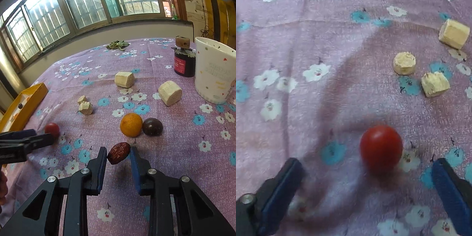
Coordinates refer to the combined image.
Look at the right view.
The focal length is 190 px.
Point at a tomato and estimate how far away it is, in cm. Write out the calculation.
Pixel: (381, 149)
Endpoints: (360, 150), (403, 150)
Apparent size = 403 − 360 = 43 px
True size ≈ 2.9 cm
Distance = focal length × true size / apparent size = 190 × 2.9 / 43 = 12.8 cm
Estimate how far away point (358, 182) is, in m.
0.127
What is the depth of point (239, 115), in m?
0.133
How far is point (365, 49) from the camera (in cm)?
18.5
